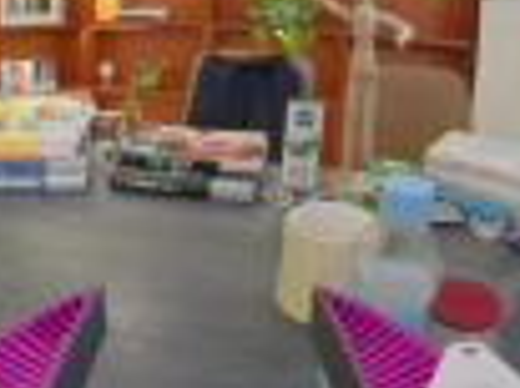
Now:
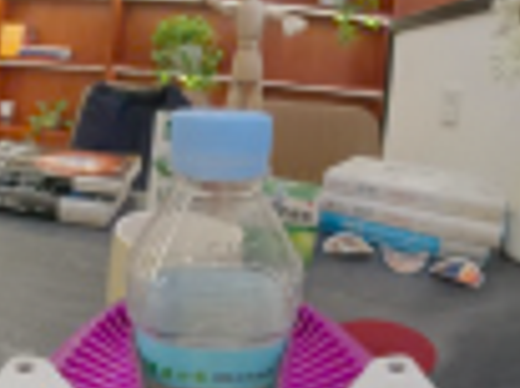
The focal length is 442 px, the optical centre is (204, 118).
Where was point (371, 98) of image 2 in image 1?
[459, 49]
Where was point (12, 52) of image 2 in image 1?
[109, 17]
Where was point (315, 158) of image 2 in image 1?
[415, 122]
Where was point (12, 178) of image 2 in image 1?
[164, 163]
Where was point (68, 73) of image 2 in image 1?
[166, 33]
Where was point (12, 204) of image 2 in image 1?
[168, 186]
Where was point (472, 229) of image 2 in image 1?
out of view
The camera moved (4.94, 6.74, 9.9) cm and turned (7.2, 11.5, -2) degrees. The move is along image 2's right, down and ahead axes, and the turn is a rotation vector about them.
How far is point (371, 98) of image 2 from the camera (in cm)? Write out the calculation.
In image 1: (459, 49)
Lens distortion: too large to triangulate
Estimated depth ≈ 252.4 cm
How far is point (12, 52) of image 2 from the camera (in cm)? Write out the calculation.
In image 1: (109, 17)
Lens distortion: too large to triangulate
Estimated depth ≈ 250.1 cm
